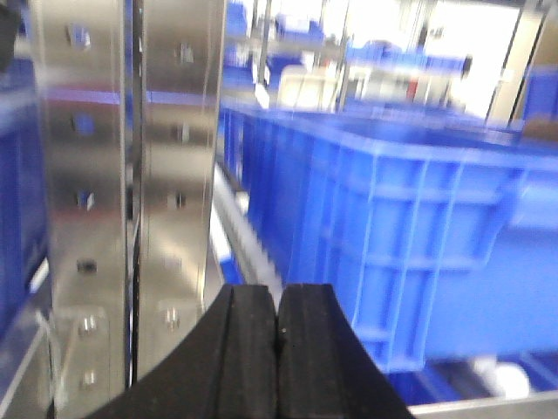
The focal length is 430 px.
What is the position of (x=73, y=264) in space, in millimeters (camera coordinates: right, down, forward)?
(-128, 48, 285)

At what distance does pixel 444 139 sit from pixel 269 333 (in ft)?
2.211

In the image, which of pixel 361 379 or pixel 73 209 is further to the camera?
pixel 73 209

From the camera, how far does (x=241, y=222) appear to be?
58.0 centimetres

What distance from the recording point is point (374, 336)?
1.035 ft

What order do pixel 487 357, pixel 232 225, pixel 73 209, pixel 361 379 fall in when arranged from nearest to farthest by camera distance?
pixel 361 379 → pixel 73 209 → pixel 487 357 → pixel 232 225

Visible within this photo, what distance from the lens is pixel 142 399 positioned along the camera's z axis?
67 millimetres

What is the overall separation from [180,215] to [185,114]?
0.226 ft

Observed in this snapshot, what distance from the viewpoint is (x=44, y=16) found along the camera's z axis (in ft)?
0.763

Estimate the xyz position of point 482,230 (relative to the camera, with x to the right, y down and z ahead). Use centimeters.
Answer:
(15.2, 2.8, 31.0)

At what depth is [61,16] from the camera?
23.4 centimetres

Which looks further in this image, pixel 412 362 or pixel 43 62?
pixel 412 362

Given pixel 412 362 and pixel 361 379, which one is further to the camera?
pixel 412 362

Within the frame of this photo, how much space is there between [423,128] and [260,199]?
0.326 metres

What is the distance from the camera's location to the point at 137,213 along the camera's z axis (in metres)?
0.292

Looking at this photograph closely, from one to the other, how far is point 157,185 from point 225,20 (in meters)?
0.114

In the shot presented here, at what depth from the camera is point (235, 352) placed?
0.082 meters

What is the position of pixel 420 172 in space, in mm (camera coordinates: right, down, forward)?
(101, -12, 287)

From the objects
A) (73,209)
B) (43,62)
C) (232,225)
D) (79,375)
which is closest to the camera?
(43,62)

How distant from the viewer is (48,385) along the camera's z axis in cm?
30.5

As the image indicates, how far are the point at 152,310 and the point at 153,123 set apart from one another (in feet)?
0.451

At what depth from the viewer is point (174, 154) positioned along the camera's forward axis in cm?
28.2

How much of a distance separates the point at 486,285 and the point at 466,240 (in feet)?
0.145
